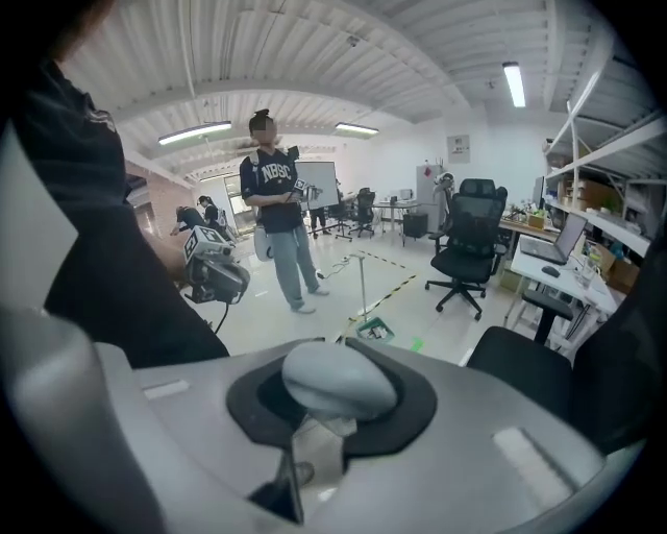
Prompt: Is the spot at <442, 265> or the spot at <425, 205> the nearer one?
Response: The closer one is the spot at <442, 265>.

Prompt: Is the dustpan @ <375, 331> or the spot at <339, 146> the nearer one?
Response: The closer one is the dustpan @ <375, 331>.

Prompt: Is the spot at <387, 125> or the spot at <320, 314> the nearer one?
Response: The closer one is the spot at <320, 314>.

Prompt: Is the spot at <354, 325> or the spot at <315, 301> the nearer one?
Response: The closer one is the spot at <354, 325>.

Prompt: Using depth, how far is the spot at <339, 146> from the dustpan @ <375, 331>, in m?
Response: Just about 6.61 meters.

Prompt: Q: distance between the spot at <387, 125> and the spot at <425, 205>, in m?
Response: I'd say 2.65 meters.

